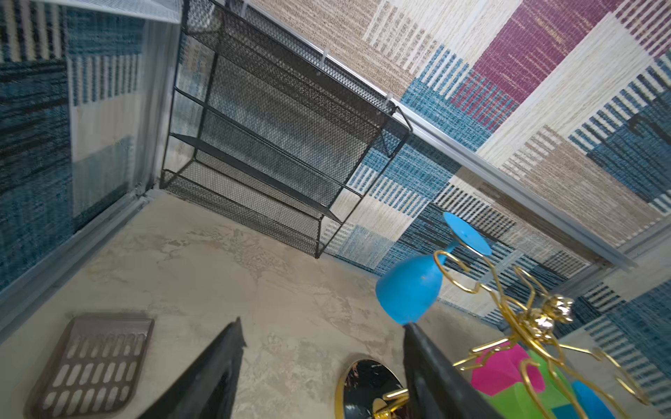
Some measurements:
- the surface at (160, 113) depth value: 46.4 centimetres
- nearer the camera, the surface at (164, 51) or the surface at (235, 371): the surface at (235, 371)
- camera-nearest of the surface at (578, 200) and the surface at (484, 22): the surface at (484, 22)
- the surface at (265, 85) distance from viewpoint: 45.7 centimetres
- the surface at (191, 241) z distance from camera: 47.0 centimetres
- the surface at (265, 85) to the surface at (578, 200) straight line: 78.7 centimetres
